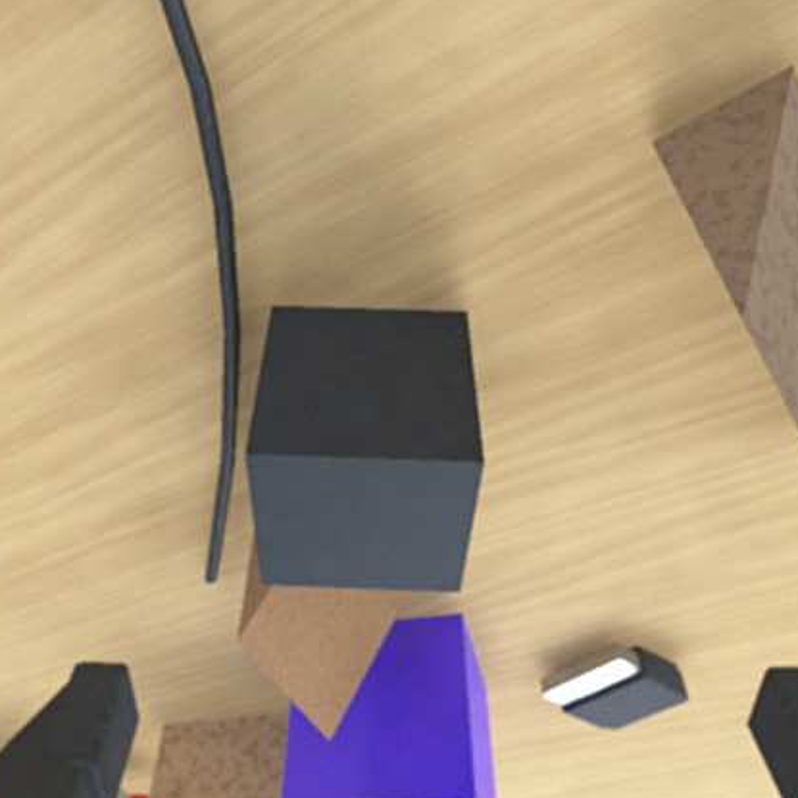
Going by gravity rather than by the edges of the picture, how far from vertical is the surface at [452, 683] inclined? 0 deg
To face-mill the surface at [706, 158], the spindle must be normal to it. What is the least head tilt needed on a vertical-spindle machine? 90 deg
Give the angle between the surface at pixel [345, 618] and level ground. 60 deg
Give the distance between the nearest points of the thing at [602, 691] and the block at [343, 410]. 11 cm
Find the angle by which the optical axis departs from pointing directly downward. 45 deg
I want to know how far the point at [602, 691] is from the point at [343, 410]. 18 cm
